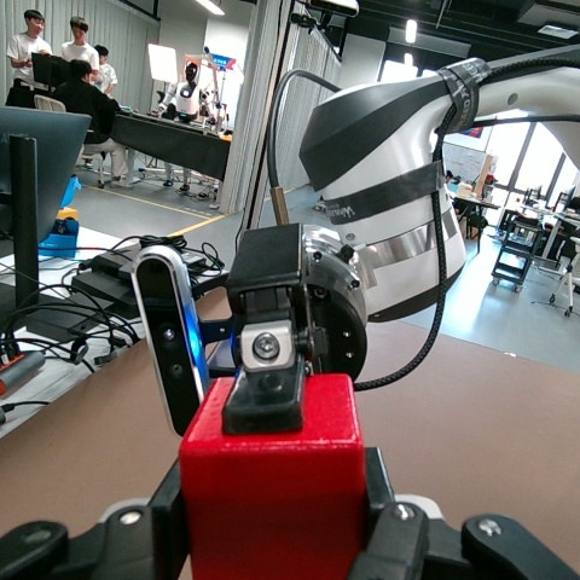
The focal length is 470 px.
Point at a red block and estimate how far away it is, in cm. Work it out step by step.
Pixel: (276, 510)
Endpoints: (181, 477), (364, 477)
Size in pixels = 364 - 181 = 183 px
Real size ≈ 5.0 cm
Depth = focal length * real size / size in pixels = 470 * 5.0 / 183 = 12.8 cm
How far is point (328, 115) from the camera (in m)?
0.351
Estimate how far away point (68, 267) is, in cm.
120.4
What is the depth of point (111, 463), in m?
0.615
